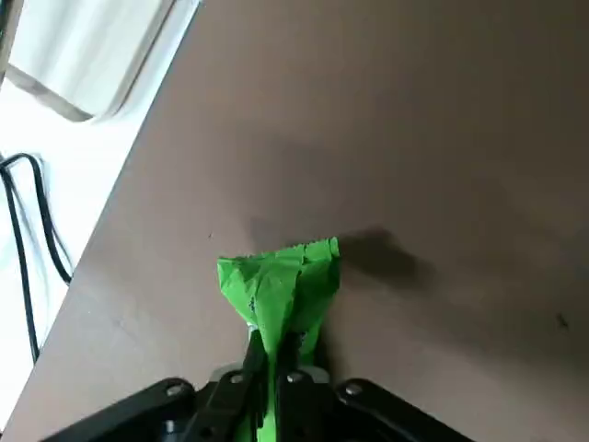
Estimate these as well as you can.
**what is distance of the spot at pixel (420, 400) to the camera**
About 0.165 metres

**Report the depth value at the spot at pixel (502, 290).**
About 0.158 metres

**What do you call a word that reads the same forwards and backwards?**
A palindrome

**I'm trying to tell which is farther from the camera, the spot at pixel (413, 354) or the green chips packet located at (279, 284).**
The spot at pixel (413, 354)

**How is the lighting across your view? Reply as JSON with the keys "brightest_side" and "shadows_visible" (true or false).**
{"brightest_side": "left", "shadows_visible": true}

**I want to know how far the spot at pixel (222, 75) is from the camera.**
About 0.230 metres

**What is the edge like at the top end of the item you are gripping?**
Jagged, with small zigzag teeth

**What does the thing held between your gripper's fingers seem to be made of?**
Thin, crinkled plastic or foil

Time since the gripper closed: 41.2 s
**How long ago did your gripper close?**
41.2 seconds

